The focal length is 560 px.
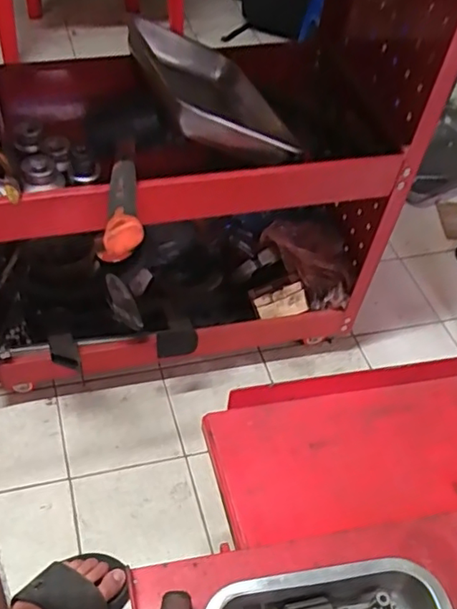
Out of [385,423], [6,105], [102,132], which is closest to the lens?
[385,423]

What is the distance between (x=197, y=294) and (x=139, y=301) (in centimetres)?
10.6

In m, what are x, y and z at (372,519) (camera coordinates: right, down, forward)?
(0.144, 0.218, 0.540)

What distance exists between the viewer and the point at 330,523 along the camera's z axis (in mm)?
531

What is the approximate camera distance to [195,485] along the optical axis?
88.3 cm

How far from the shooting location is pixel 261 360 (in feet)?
3.62

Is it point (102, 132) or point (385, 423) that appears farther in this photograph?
point (102, 132)

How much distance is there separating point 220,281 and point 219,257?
0.07m

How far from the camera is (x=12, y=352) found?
884mm

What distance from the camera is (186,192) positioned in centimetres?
78.3

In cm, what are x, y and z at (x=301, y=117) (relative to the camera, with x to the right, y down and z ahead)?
(11.9, -29.5, 105.8)

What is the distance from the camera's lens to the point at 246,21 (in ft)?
7.04

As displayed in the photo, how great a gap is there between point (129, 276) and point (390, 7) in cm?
54.2

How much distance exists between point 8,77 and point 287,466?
0.79 meters

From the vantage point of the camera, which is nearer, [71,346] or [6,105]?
[71,346]

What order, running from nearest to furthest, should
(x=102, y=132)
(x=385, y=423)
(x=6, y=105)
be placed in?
(x=385, y=423) → (x=102, y=132) → (x=6, y=105)

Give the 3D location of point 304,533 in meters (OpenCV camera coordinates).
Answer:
(0.074, 0.228, 0.523)

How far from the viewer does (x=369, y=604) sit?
18.13 inches

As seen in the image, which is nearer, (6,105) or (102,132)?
(102,132)

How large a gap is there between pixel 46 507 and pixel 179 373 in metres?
0.36

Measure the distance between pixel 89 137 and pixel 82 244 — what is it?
0.784 ft

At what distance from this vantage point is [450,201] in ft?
4.85

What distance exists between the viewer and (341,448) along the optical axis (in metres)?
0.61
